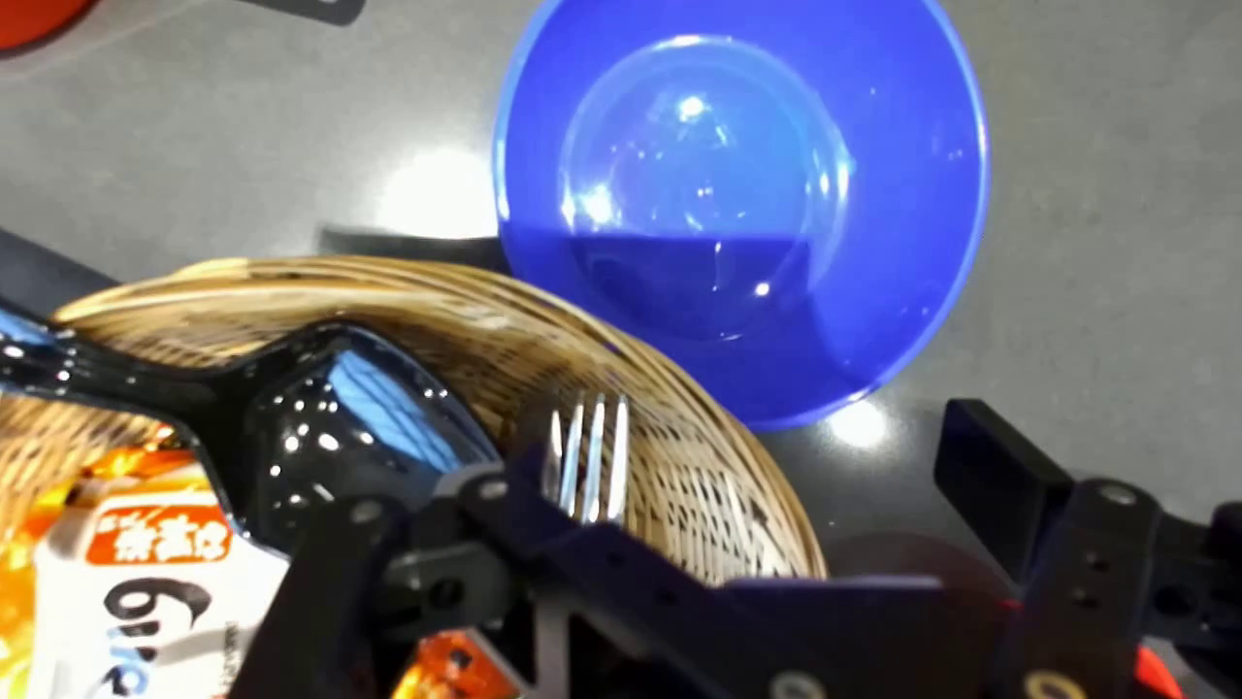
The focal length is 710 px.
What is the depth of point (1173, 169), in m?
0.268
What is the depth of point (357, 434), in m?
0.156
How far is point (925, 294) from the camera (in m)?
0.212
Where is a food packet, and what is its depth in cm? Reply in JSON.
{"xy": [136, 585], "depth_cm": 16.3}
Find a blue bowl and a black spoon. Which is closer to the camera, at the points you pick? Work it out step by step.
Blue bowl: pixel (739, 153), depth ≈ 23.7 cm
Black spoon: pixel (316, 423), depth ≈ 15.5 cm
Depths: 15.5 < 23.7
Closer to the camera: black spoon
